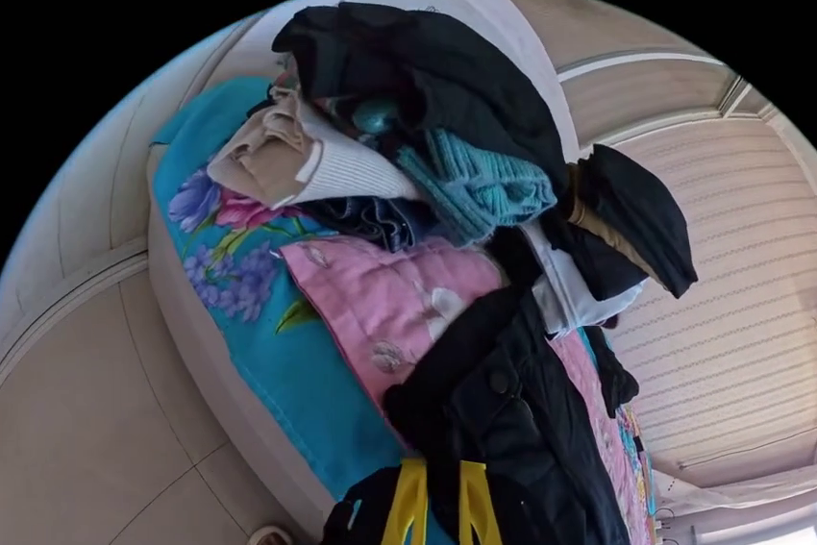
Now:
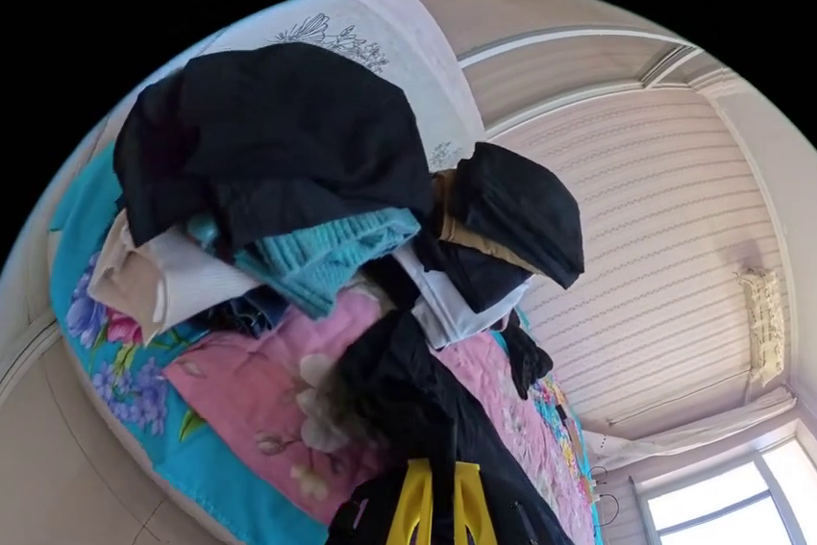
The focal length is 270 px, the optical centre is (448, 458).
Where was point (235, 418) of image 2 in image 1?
[353, 318]
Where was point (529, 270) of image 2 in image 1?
[645, 271]
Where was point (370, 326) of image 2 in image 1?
[496, 289]
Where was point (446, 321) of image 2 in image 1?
[566, 304]
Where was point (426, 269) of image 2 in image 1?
[553, 248]
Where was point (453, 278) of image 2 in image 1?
[578, 261]
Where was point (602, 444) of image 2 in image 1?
[669, 487]
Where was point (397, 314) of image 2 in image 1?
[519, 289]
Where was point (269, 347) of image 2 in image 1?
[401, 266]
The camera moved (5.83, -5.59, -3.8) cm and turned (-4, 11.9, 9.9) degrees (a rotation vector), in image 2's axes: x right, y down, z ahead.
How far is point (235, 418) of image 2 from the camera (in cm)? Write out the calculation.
Match in image 1: (353, 318)
Lens distortion: too large to triangulate
Depth ≈ 17.2 cm
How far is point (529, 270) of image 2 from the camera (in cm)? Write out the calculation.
Match in image 1: (645, 271)
Lens distortion: too large to triangulate
Depth ≈ 37.2 cm
